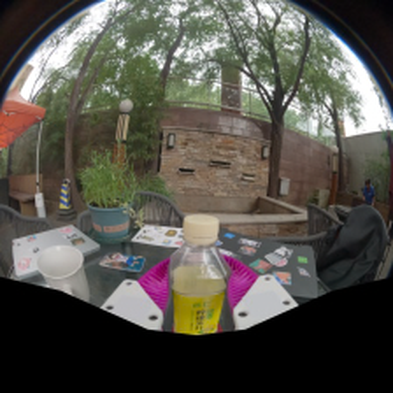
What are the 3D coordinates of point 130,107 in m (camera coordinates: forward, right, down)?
(2.091, -1.125, -1.479)

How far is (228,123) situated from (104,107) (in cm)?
274.8

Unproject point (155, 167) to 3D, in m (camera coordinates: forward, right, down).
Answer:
(3.054, -0.872, -0.581)

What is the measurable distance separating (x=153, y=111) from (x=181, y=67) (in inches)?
59.26

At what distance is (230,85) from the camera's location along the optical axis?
290.5cm

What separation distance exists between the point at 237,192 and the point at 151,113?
2.481 metres

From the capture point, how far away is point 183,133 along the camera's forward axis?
306.6 cm

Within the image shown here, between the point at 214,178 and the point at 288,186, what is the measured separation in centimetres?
177.9

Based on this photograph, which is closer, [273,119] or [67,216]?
[67,216]

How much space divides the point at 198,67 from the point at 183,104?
1.189 metres

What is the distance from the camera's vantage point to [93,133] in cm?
242.0

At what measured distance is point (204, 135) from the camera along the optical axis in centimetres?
310.8

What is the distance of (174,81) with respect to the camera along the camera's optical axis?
277.1cm

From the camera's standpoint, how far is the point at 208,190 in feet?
10.713

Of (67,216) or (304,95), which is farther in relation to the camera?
(304,95)

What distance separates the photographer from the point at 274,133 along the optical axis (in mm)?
3086

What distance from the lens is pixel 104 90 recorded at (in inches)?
86.11

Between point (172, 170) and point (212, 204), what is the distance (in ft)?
3.633

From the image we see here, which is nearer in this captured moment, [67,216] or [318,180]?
[67,216]

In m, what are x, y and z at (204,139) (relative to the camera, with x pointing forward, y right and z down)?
(3.119, 0.147, -1.197)

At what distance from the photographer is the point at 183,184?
3.210 m
